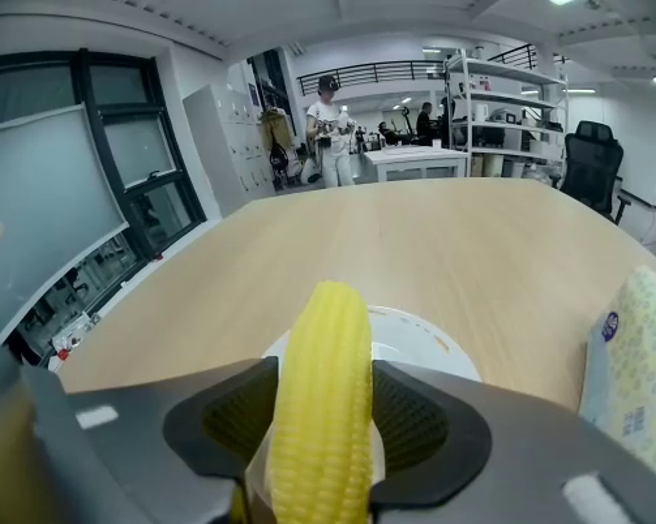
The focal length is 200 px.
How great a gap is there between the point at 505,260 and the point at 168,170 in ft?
9.131

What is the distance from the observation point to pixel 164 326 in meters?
0.210

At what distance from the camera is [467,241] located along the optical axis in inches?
9.92

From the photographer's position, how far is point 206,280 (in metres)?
0.288

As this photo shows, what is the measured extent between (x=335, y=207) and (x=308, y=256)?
20.8 centimetres

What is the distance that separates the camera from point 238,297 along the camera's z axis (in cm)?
23.9

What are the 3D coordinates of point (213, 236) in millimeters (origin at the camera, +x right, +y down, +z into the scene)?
(-298, -66, 464)

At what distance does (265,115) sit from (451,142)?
10.192ft

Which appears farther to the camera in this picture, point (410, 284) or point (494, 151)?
point (494, 151)

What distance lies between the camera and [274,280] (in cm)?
25.8

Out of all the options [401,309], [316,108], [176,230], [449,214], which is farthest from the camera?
[176,230]

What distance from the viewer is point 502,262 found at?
0.201 meters

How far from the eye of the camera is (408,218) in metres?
0.345

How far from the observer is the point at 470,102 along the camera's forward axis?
169.2cm

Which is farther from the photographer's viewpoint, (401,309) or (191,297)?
(191,297)

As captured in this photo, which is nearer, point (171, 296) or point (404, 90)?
point (171, 296)

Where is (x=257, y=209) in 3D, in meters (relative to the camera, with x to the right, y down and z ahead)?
(-0.223, -0.168, 0.590)

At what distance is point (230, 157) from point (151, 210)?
1048 millimetres

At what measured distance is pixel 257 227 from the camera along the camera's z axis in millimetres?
450

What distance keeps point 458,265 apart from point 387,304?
11.0 centimetres

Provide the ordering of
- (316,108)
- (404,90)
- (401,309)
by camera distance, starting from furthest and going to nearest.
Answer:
1. (404,90)
2. (316,108)
3. (401,309)

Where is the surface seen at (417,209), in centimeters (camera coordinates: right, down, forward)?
(18.4, -10.8, 37.4)

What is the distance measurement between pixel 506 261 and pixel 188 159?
8.914 ft
